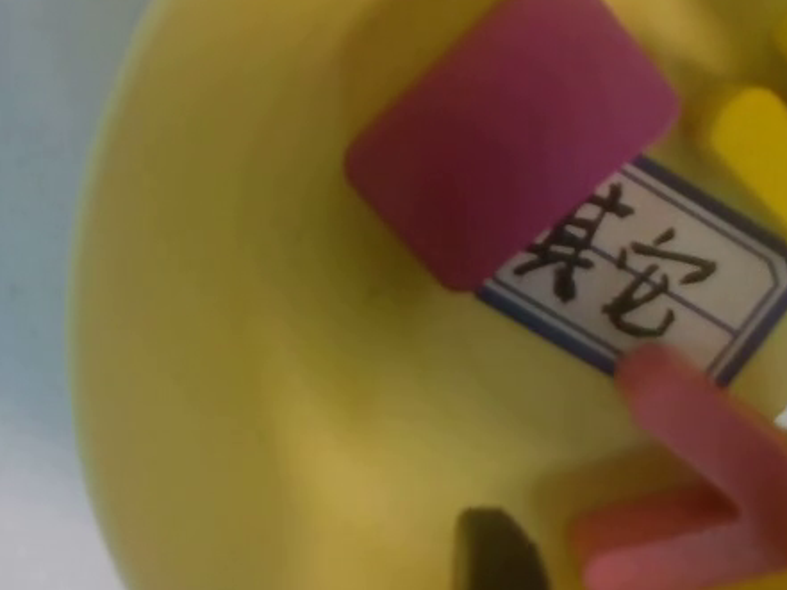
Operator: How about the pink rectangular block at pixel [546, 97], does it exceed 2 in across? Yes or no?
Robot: no
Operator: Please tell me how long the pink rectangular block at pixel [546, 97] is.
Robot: Estimated 1.3 in.
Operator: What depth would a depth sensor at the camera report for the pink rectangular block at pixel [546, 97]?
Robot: It's roughly 4.6 in from the lens.
